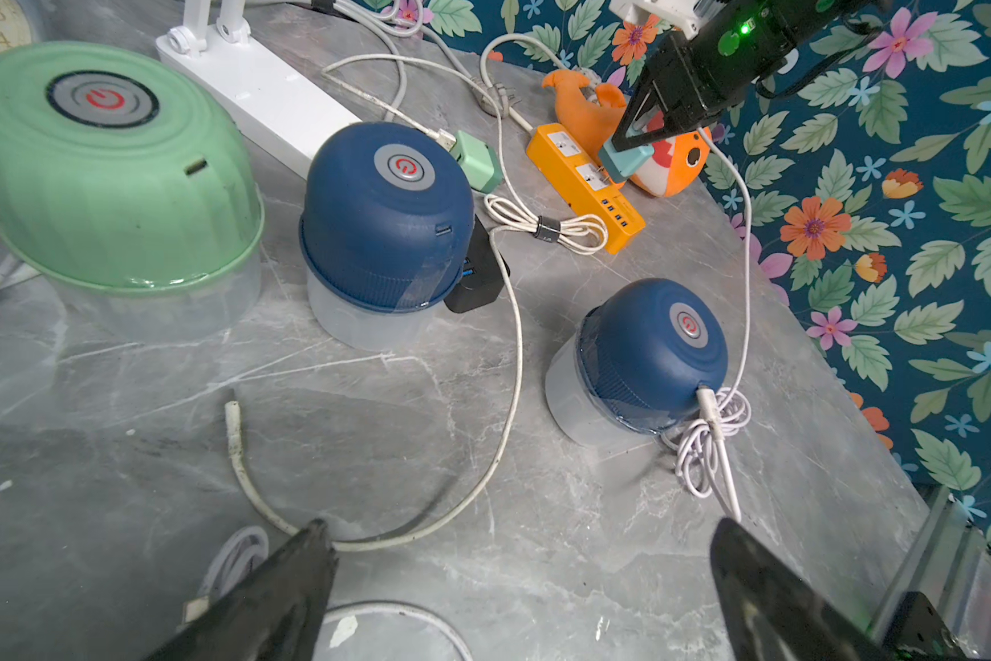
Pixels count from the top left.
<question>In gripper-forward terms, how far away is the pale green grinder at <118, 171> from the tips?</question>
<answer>Looks like 0.08 meters.</answer>
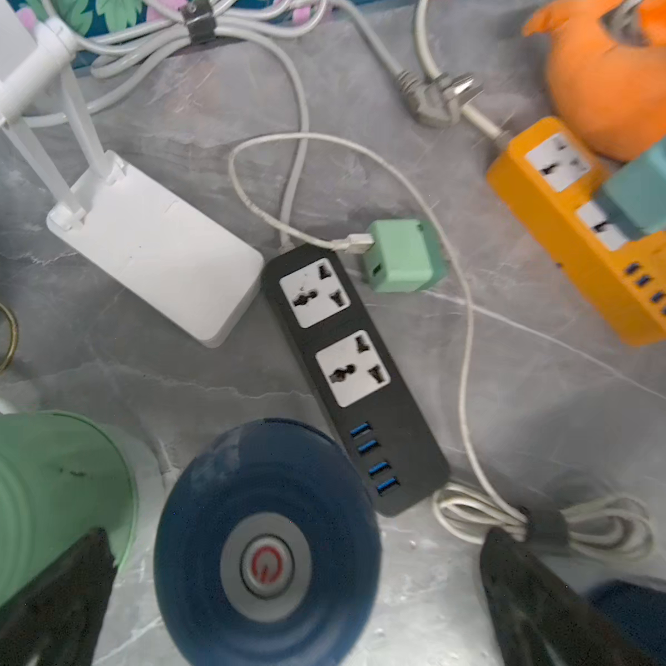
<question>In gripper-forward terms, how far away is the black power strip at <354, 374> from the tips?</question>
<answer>Looks like 0.12 meters.</answer>
